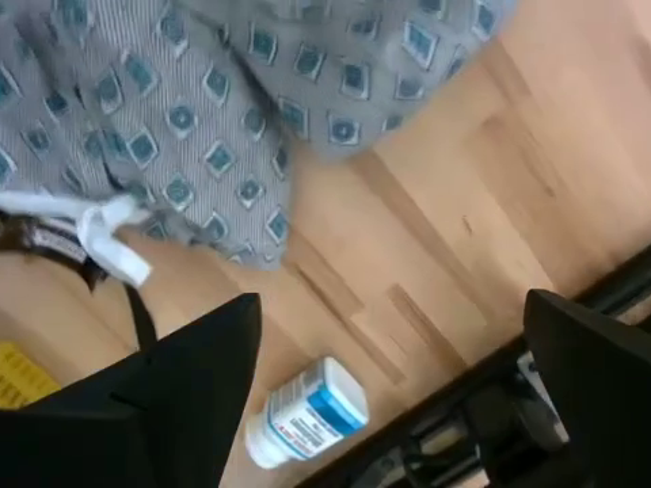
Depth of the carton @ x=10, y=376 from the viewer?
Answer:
30.5 cm
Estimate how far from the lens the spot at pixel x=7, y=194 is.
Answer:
25.1 cm
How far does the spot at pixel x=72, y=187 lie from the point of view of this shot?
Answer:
25.4 cm
